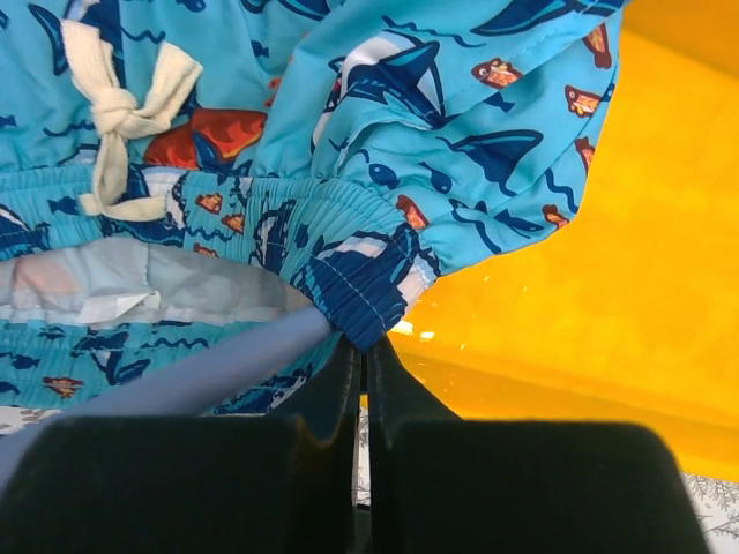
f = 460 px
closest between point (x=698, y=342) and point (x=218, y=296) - Point (x=218, y=296)
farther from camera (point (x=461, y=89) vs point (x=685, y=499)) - Point (x=461, y=89)
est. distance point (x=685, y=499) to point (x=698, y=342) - 13.9 inches
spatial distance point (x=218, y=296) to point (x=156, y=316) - 1.4 inches
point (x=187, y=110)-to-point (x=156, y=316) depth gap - 1.3 inches
